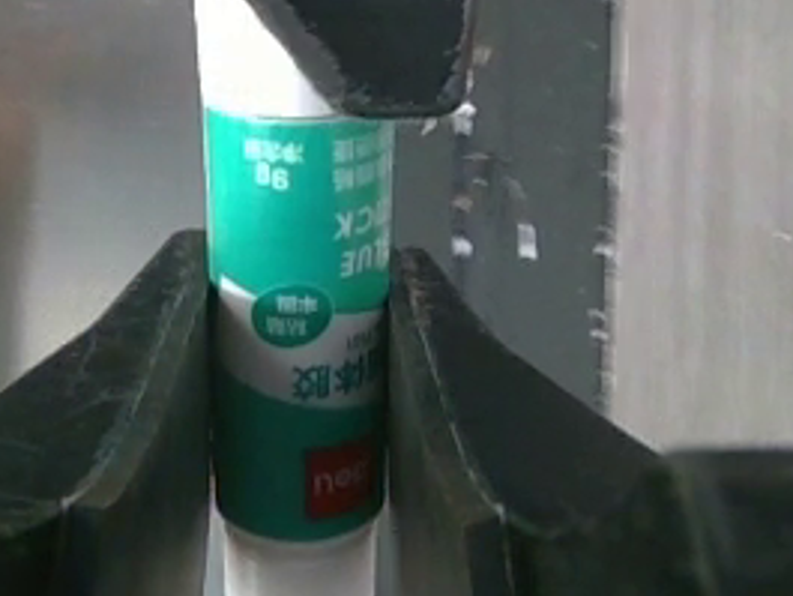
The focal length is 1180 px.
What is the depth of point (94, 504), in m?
0.07
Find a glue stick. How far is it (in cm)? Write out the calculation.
Pixel: (294, 172)
Opposite edges: (216, 317), (384, 310)
Apparent span = sqrt((384 - 216)**2 + (317 - 310)**2) = 168 px
True span ~ 1.7 cm
Depth = focal length * true span / apparent span = 1180 * 1.7 / 168 = 11.9 cm
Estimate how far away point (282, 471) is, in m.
0.12
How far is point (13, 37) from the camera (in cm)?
57.5
